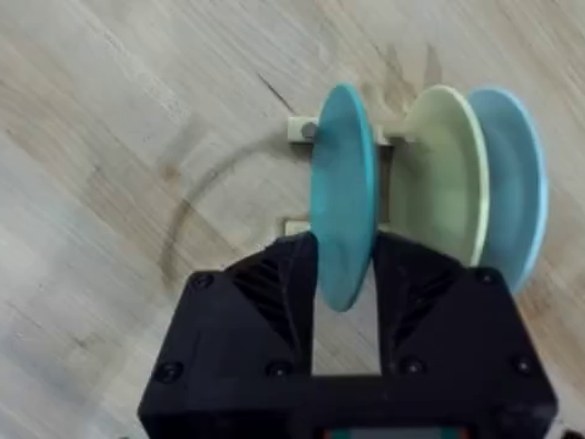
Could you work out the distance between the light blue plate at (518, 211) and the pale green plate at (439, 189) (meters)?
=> Roughly 0.042 m
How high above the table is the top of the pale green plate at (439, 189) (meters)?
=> Roughly 0.121 m
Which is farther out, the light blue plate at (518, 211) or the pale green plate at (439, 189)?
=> The pale green plate
